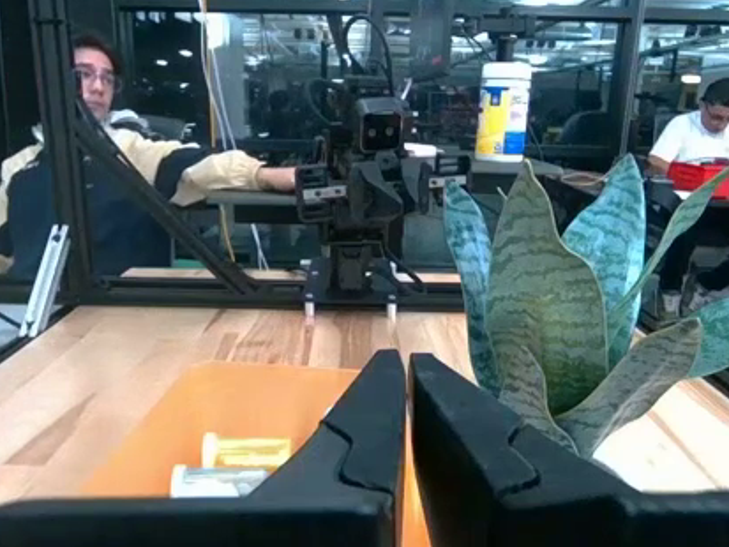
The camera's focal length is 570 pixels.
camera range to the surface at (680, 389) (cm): 57
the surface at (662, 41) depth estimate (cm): 321
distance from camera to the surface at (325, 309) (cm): 77
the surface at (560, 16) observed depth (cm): 311
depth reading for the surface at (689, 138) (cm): 230
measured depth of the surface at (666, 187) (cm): 214
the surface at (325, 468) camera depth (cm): 6
